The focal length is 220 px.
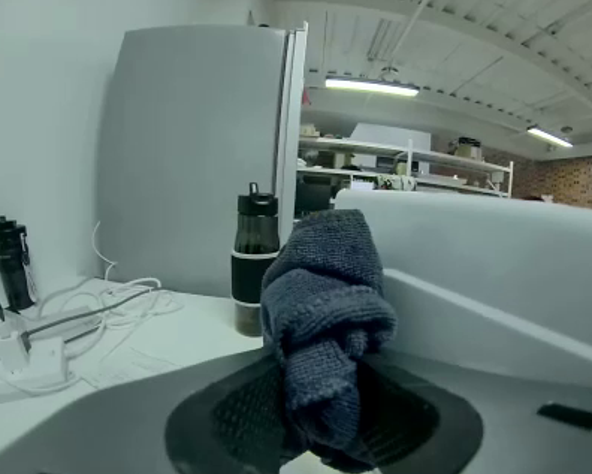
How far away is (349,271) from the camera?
95 millimetres

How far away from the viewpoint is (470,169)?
3210mm

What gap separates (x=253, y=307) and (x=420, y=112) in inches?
156.08

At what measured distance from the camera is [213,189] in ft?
1.860

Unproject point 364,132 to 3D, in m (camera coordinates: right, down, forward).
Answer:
(1.086, -1.715, 3.378)

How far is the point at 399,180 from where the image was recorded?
1537 mm

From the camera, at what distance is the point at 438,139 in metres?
3.238

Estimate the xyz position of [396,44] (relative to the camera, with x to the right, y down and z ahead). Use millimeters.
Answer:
(1054, -2121, 1868)

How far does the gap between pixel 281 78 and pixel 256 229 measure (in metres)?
0.441

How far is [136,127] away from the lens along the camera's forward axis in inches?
20.26

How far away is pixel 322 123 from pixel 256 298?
388.7 centimetres

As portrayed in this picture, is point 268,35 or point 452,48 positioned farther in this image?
point 452,48

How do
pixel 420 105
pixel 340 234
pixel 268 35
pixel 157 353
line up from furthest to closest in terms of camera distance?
pixel 420 105, pixel 268 35, pixel 157 353, pixel 340 234

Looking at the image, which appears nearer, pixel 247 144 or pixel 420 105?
pixel 247 144

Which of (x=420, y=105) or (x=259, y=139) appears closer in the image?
(x=259, y=139)

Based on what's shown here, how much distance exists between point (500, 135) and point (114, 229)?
5113 millimetres

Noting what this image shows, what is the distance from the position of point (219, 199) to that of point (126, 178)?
0.272 metres

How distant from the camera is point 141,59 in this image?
0.475 meters

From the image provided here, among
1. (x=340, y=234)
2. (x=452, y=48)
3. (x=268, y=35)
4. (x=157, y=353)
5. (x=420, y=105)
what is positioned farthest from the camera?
(x=420, y=105)

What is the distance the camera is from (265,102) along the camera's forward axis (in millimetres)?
539

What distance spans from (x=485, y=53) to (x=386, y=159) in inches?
83.05

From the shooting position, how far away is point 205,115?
0.531 m

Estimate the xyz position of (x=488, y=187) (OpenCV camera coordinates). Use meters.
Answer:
(3.382, -0.889, 3.157)
